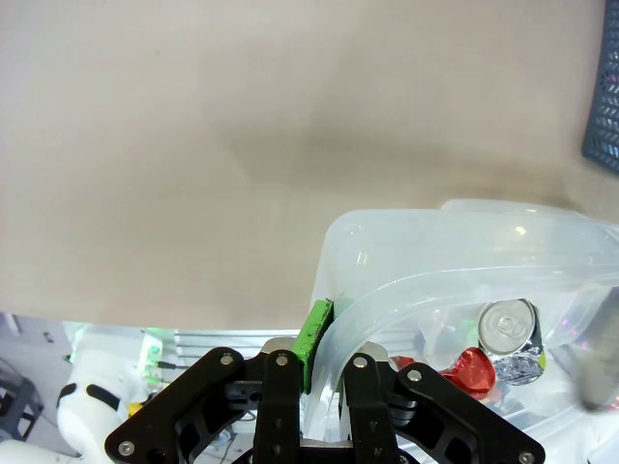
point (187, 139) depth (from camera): 327 millimetres
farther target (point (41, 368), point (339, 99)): Point (41, 368)
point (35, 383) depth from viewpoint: 1521 millimetres
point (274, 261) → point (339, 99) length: 196 millimetres
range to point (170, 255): 384 millimetres
